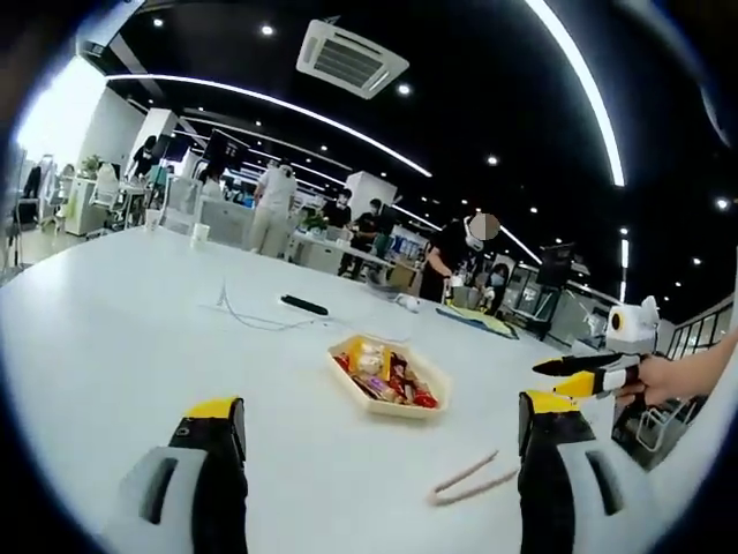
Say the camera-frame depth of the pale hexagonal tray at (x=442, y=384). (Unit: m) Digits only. 0.388
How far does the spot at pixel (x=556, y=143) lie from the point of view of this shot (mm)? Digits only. 1934
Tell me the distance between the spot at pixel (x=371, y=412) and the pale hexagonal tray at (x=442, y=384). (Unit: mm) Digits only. 155
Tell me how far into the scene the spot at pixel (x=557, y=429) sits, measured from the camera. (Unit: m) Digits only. 0.056
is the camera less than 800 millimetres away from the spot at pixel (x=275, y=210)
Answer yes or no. No.
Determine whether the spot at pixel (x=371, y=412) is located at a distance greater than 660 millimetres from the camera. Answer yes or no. No.
